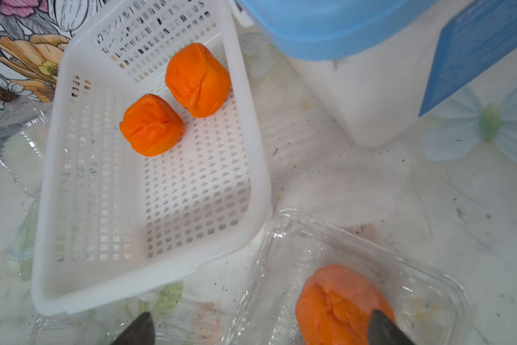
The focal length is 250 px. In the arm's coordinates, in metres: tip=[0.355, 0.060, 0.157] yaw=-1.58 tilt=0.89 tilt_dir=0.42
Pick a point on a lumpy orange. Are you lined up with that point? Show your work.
Lumpy orange: at (339, 298)
Spot straight below the gripper: (321, 297)
Error right in the image ≈ 0.012 m
Error up in the image ≈ 0.000 m
Image right, in the arm's axes = (cos(yaw), sin(yaw)) = (cos(-1.58), sin(-1.58)) = (-0.009, -1.000)
Image up, in the arm's axes = (-sin(yaw), cos(yaw)) = (1.000, -0.009)
Move = error right × image right + error up × image up = 0.012 × (-0.009, -1.000) + 0.000 × (1.000, -0.009) = (0.000, -0.012) m
Target = tip + move = (0.355, 0.060) + (0.000, -0.012) = (0.355, 0.048) m
Distance to move = √(0.000² + (-0.012)²) = 0.012 m
Lined up (within 0.02 m)? 0.012 < 0.02, so yes
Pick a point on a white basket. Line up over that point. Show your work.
White basket: at (138, 218)
Spot straight below the gripper: (321, 297)
Error right in the image ≈ -0.257 m
Error up in the image ≈ 0.075 m
Image right, in the arm's axes = (cos(yaw), sin(yaw)) = (cos(-1.58), sin(-1.58)) = (-0.009, -1.000)
Image up, in the arm's axes = (-sin(yaw), cos(yaw)) = (1.000, -0.009)
Move = error right × image right + error up × image up = -0.257 × (-0.009, -1.000) + 0.075 × (1.000, -0.009) = (0.077, 0.256) m
Target = tip + move = (0.355, 0.060) + (0.077, 0.256) = (0.432, 0.316) m
Distance to move = √(0.077² + 0.256²) = 0.267 m
Lined up already (within 0.02 m)? 0.267 ≥ 0.02, so no
